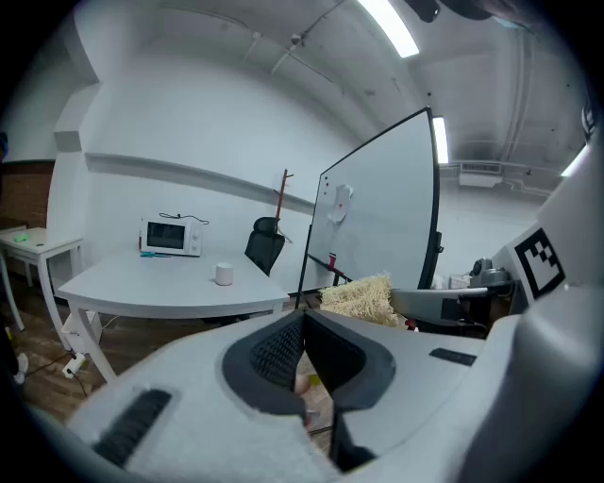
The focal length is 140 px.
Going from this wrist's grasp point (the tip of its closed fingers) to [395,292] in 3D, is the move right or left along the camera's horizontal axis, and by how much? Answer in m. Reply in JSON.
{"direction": "right", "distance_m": 0.089}

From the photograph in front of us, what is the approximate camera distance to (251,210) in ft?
5.174

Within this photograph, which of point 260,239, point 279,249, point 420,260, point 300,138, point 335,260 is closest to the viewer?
point 420,260

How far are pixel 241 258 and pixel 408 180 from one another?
1.242m

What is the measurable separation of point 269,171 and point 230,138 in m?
0.542

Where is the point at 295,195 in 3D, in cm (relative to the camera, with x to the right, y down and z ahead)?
(-7.3, -56.1, 174.7)

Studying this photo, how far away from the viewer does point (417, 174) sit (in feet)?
1.490

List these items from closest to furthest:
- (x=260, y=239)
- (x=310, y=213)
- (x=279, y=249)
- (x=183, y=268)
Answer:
(x=183, y=268), (x=279, y=249), (x=260, y=239), (x=310, y=213)

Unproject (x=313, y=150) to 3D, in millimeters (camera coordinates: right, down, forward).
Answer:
(171, -1273, 1818)

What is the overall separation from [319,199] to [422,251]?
1138mm

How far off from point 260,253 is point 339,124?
8.316 ft

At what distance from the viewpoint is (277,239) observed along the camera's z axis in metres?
1.148

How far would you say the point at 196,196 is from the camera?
120.4 cm

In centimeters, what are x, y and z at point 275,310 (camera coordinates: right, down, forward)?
(-12.4, 33.2, 62.0)

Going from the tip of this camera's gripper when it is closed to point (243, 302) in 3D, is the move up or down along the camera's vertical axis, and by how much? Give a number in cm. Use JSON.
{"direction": "down", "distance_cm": 19.4}

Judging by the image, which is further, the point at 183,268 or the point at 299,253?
the point at 299,253

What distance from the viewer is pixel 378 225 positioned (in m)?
0.643

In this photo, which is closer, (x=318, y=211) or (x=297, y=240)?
(x=318, y=211)

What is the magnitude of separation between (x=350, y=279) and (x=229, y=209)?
4.471 ft

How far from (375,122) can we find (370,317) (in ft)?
10.434

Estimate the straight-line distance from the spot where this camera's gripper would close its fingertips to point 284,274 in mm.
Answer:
1934

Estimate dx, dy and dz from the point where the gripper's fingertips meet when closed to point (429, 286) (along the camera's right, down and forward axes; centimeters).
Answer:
(40.8, 9.7, 24.8)

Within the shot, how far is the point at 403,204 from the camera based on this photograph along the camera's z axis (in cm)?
51.9

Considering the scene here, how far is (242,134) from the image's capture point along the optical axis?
1.232 m

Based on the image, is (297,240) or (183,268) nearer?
(183,268)

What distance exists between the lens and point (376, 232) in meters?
0.655

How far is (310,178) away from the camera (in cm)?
184.2
